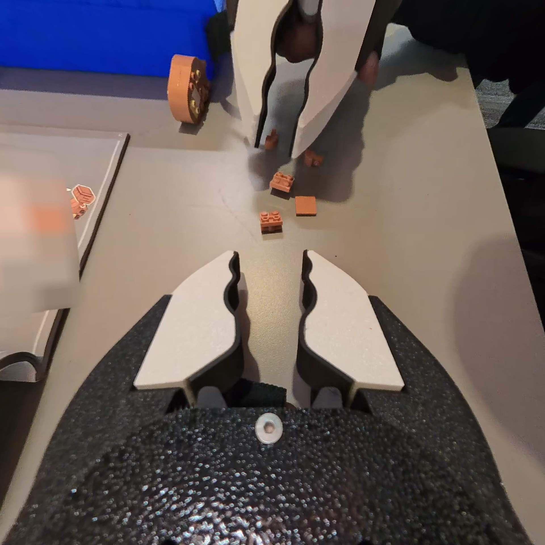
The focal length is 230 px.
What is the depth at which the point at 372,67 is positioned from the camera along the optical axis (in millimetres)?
144

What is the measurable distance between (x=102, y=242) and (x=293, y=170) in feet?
0.518

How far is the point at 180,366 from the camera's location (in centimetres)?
6.5

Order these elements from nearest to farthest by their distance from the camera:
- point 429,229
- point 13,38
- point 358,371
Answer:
point 358,371
point 429,229
point 13,38

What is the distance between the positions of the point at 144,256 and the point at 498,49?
40.5 cm

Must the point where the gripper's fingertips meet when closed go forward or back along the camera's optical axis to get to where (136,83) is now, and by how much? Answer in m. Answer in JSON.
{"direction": "forward", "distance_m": 0.080}

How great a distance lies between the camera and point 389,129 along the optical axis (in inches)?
8.39

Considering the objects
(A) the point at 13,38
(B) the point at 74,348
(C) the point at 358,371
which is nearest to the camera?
(C) the point at 358,371

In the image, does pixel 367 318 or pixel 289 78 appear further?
pixel 289 78

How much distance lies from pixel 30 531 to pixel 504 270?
253 millimetres

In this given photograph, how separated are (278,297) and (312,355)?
0.089 metres

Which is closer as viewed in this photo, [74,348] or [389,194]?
[74,348]

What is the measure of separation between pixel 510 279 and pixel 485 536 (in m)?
0.193

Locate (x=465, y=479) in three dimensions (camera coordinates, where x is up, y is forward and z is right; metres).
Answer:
(-0.041, 0.045, 0.038)

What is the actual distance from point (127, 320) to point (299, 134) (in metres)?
0.162

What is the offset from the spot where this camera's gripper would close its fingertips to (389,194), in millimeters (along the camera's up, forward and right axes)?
(54, 46, 97)

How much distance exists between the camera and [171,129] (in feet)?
0.674

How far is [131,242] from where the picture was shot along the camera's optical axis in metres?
0.168

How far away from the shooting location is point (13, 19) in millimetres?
186

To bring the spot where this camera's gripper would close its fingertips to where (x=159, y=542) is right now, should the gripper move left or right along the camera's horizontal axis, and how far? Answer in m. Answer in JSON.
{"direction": "left", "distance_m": 0.017}

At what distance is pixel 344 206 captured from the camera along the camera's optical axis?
18.4 cm

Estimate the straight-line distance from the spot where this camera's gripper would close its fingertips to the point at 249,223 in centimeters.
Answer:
4.6

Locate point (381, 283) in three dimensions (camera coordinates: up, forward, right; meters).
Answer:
(-0.008, 0.163, 0.078)

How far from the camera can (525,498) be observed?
0.123m

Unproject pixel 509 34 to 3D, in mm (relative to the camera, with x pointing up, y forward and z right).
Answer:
(236, 227, 235)

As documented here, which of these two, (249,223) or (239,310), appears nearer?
(239,310)

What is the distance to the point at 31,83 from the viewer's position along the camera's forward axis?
0.717 ft
